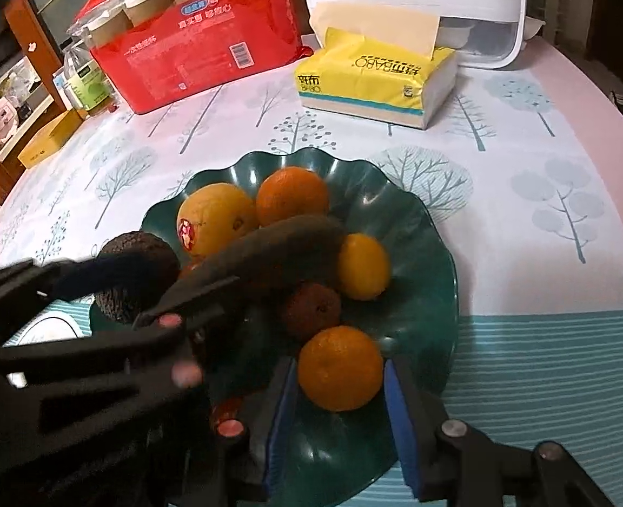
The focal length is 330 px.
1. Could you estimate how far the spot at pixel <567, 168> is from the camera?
The depth is 20.5 cm.
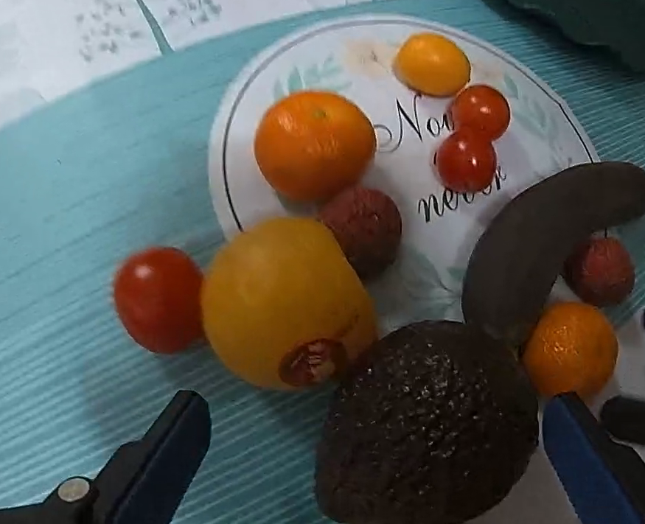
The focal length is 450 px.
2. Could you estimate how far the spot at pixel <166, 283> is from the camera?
The depth is 13.6 cm.
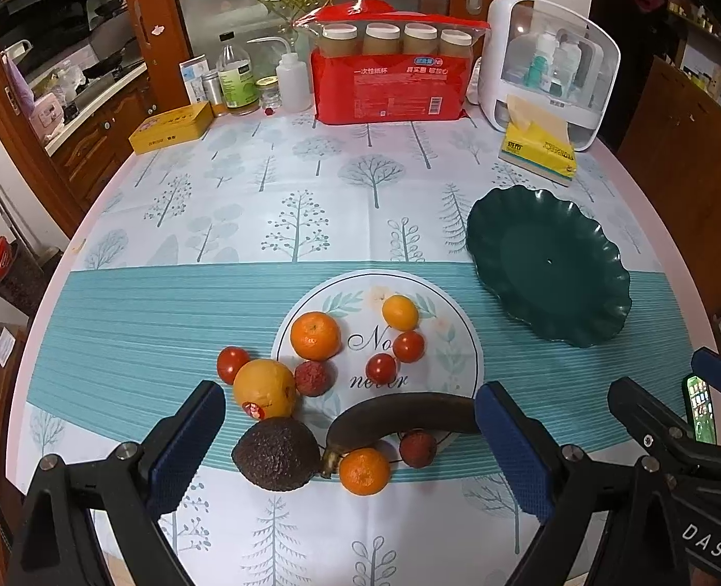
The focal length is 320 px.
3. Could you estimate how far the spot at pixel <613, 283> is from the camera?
The depth is 31.3 cm.
